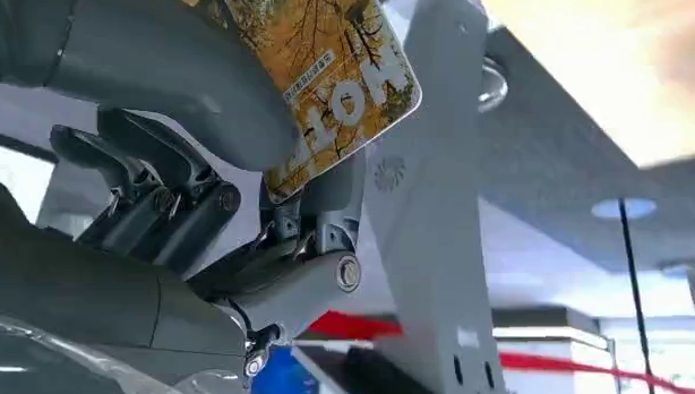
Operator: What's the distance from my viewpoint to the point at (566,390)? Report lengths in cm. Leave out the unit.
Robot: 442.7
Operator: What is the distance between the camera and the point at (641,31)? Report lengths in cm. Leave out the unit.
Robot: 31.7
Operator: The point at (466,212) vs the point at (408,367): is the first one farther from the camera? Reply YES or NO.
Robot: YES.
